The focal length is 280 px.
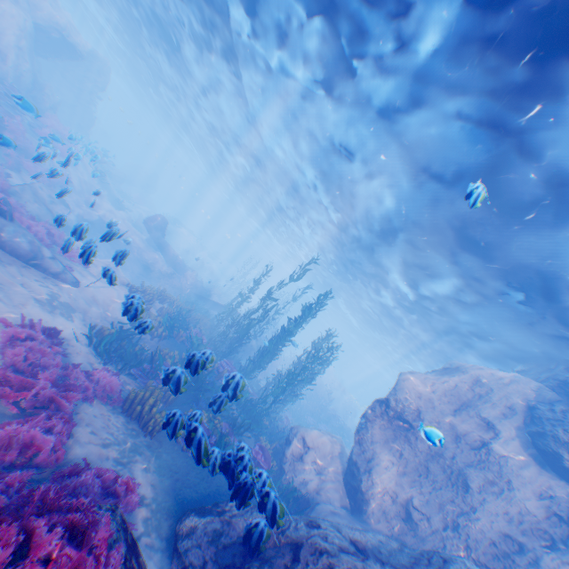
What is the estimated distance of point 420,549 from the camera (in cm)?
641

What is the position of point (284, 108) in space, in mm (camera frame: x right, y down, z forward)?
(23, -9272, 15023)

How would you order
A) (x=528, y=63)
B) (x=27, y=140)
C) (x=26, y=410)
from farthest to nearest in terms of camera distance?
(x=27, y=140), (x=528, y=63), (x=26, y=410)

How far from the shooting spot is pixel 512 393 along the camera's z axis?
11242mm

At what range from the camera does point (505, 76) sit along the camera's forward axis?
655 centimetres

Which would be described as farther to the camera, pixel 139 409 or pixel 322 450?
pixel 322 450

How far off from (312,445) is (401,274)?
12370 mm

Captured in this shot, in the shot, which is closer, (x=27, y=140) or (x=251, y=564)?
(x=251, y=564)

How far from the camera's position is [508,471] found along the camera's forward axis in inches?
361

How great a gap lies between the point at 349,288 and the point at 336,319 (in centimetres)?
3090

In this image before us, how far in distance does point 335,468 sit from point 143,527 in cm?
746

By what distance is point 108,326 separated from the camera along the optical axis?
1153 centimetres

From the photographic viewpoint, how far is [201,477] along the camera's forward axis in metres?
7.25

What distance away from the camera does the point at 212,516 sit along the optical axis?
5891 mm

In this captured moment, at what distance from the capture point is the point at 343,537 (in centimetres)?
619

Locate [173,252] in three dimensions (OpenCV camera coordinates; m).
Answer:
(-9.69, -2.84, 24.91)

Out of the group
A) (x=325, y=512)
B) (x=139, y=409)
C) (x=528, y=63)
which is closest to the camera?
(x=528, y=63)

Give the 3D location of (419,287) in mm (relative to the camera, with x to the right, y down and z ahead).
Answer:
(8633, 199, 18234)

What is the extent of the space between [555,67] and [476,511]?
11.7m

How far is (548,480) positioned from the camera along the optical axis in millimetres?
8922

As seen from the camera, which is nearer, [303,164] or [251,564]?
[251,564]

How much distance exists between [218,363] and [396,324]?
20819mm

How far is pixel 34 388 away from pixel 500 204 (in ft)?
43.4
